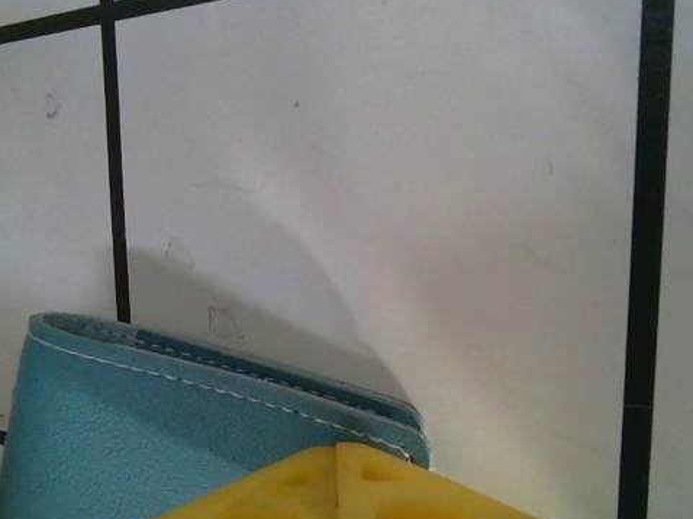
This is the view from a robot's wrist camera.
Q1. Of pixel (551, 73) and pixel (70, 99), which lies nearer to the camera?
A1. Pixel (551, 73).

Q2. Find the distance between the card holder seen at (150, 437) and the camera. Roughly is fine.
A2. Around 10 centimetres.

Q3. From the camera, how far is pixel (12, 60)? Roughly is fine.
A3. Around 13 centimetres.

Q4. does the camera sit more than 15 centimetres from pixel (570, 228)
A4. No.

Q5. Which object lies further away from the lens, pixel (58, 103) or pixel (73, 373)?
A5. Pixel (58, 103).

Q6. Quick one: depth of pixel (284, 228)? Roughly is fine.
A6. Around 11 centimetres.

